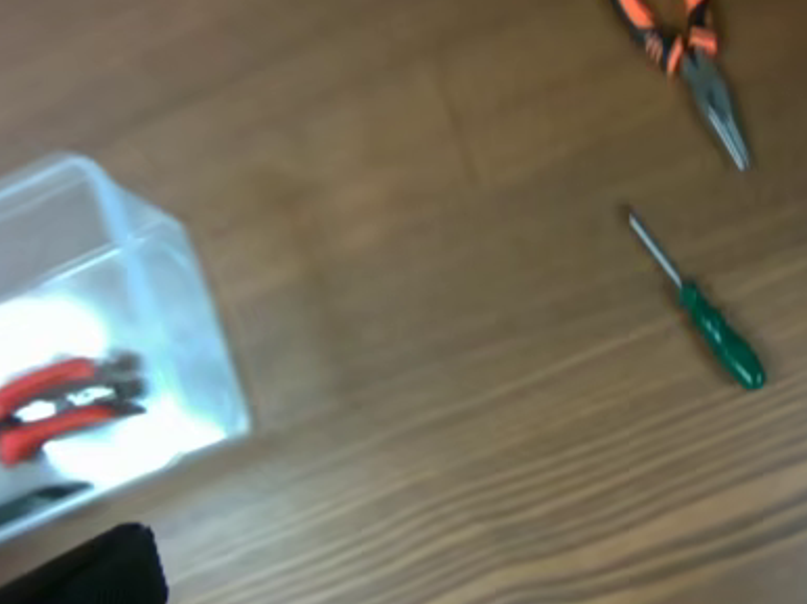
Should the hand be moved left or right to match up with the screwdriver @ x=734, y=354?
right
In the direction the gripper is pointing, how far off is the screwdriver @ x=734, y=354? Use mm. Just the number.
275
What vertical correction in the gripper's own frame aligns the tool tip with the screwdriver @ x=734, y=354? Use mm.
down: 114
